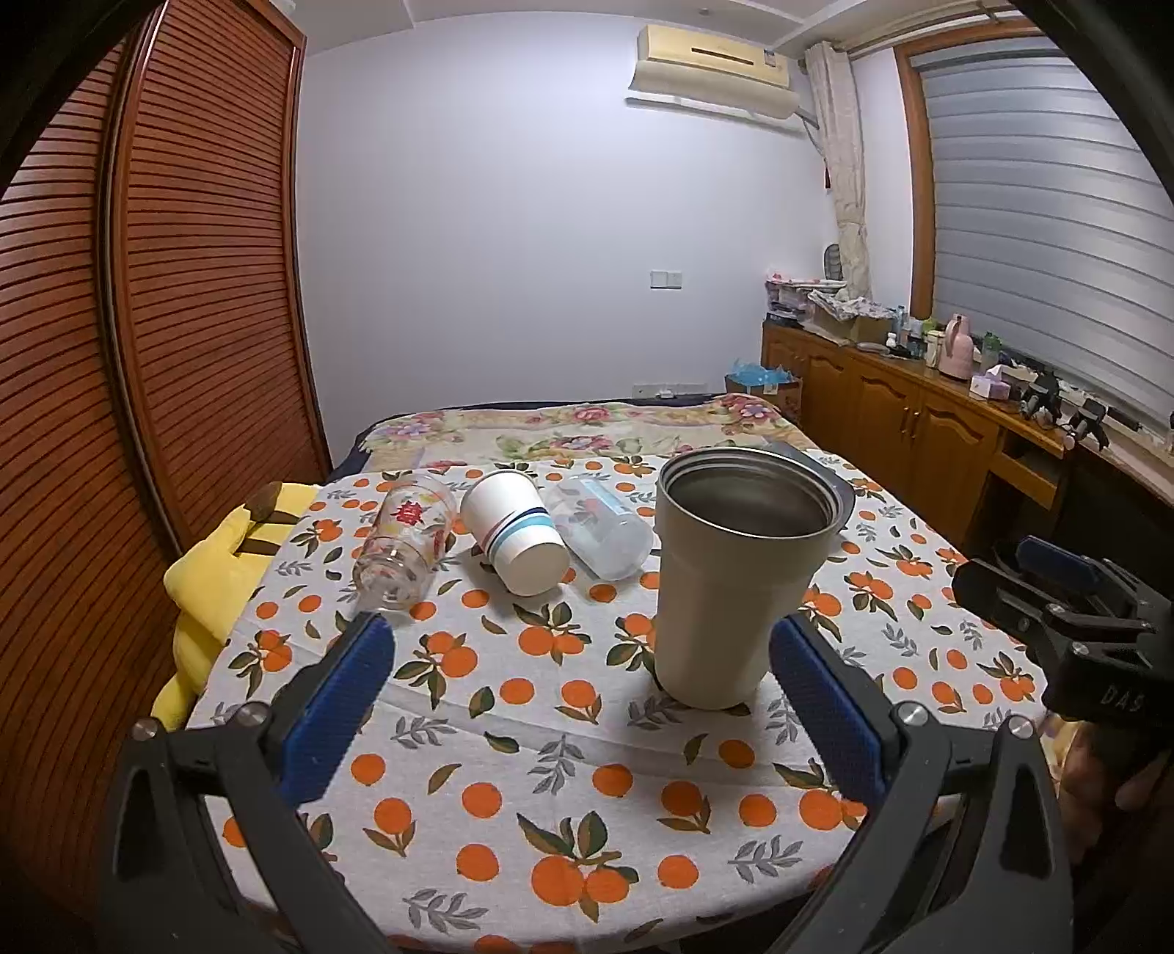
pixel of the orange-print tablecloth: (558, 771)
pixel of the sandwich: No sandwich in view.
